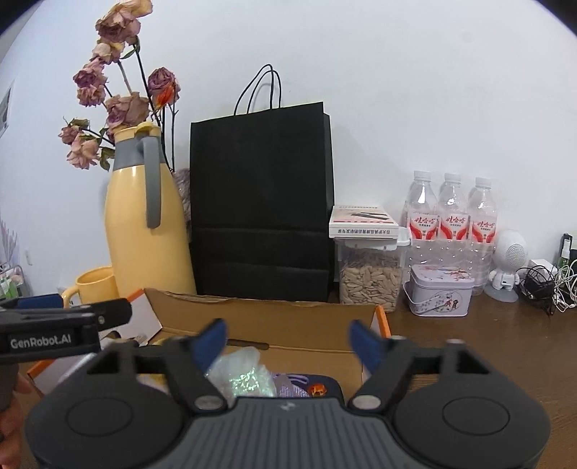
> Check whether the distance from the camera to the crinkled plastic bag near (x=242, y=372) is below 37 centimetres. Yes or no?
Yes.
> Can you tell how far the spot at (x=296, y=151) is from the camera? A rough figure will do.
Roughly 38 centimetres.
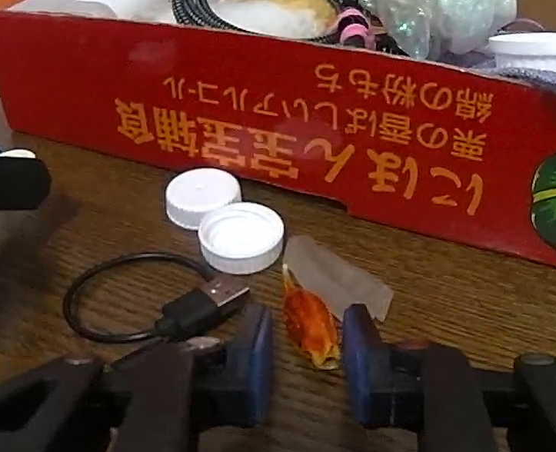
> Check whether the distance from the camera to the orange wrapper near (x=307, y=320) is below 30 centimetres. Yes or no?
Yes.
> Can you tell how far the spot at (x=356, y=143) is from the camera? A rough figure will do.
Roughly 19 centimetres.
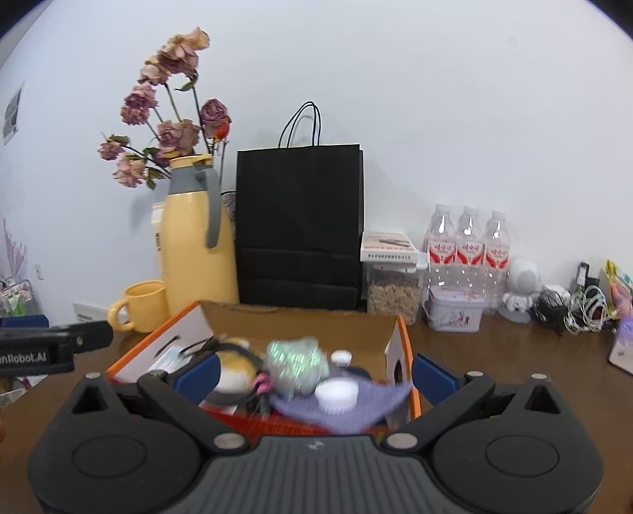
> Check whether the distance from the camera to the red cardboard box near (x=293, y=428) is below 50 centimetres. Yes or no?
Yes.
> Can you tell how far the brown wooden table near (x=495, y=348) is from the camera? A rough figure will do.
Roughly 44 centimetres.
